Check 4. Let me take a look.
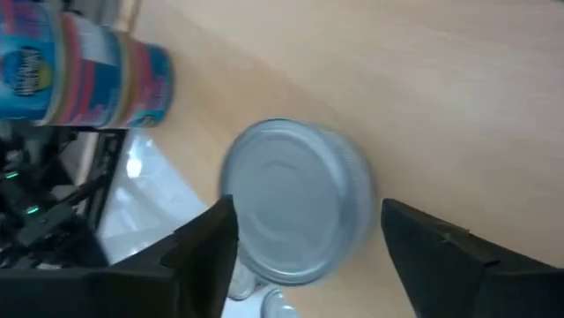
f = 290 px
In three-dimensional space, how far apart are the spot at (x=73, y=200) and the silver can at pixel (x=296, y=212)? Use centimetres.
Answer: 68.0 cm
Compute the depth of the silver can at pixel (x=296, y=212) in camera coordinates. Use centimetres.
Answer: 12.8 cm
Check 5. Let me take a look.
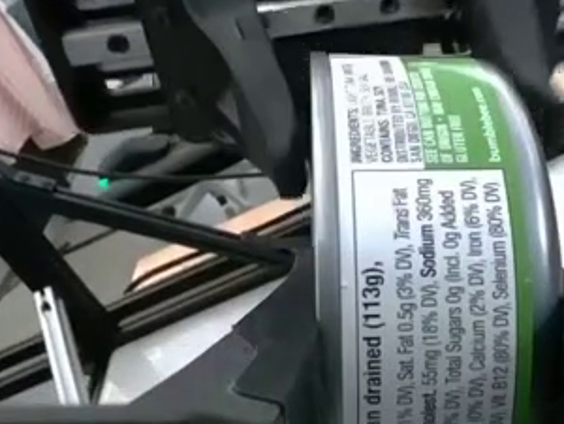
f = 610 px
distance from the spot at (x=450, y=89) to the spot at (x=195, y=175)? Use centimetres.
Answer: 84.8 cm
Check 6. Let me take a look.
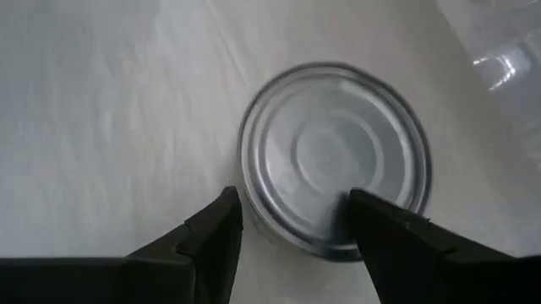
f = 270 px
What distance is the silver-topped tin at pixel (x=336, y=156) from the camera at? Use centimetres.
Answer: 11.7 cm
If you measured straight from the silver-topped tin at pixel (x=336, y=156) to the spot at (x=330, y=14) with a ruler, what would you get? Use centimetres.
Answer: 11.5 cm
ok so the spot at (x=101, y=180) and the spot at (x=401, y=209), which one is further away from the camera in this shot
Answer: The spot at (x=101, y=180)
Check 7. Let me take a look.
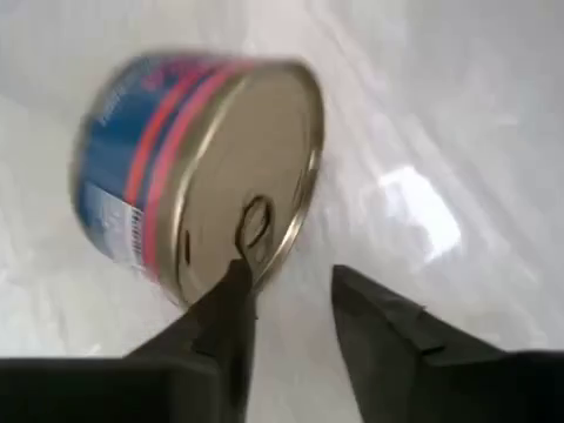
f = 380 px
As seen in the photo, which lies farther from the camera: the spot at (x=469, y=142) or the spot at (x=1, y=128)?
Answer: The spot at (x=1, y=128)
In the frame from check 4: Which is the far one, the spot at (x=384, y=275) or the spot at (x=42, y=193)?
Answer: The spot at (x=42, y=193)
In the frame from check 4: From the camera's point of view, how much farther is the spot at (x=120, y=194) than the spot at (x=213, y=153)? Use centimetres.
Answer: 41.3 cm
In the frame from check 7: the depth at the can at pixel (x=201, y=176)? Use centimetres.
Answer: 9.4 cm
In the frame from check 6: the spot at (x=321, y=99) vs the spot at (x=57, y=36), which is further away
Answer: The spot at (x=57, y=36)
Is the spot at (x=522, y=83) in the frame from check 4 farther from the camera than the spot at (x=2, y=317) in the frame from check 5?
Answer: No
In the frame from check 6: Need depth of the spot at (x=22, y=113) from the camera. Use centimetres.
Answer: 13.2 cm
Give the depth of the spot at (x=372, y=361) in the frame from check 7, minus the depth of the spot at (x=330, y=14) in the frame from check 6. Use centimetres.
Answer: -10.7 cm
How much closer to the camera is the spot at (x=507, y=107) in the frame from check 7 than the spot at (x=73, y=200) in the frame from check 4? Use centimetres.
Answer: 46.0 cm
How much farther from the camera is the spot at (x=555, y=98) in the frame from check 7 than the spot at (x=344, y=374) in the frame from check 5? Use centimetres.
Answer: 6.8 cm
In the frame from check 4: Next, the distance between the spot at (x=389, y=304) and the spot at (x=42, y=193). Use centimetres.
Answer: 45.6 cm
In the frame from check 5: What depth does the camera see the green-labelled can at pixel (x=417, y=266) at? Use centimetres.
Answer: 8.3 cm
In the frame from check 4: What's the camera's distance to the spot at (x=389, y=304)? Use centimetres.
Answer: 14.6 cm
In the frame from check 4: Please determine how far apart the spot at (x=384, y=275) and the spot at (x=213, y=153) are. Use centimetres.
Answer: 14.7 cm
